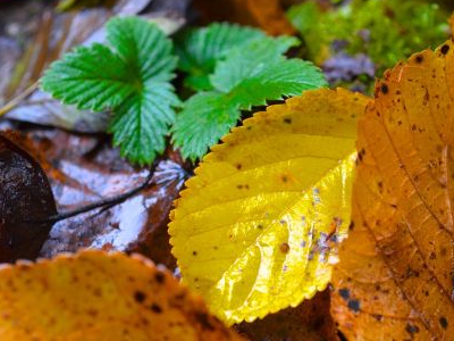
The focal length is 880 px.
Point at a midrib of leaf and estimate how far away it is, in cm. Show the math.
Position in the image: (277, 219)
Endpoints: (227, 315), (354, 151)
Apparent size = sqrt((354 - 227)**2 + (315 - 151)**2) = 207 px
Physical size ~ 4.4 cm
Distance from the camera = focal length * physical size / apparent size = 880 * 4.4 / 207 = 18.7 cm
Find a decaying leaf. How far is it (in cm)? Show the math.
Position in the image: (269, 207)
Endpoints: (210, 307), (337, 91)
Apparent size = sqrt((337 - 210)**2 + (307 - 91)**2) = 251 px
Physical size ~ 5.2 cm
Distance from the camera = focal length * physical size / apparent size = 880 * 5.2 / 251 = 18.2 cm
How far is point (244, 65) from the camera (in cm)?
21.9
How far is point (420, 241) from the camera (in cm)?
17.2
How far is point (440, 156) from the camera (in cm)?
17.4
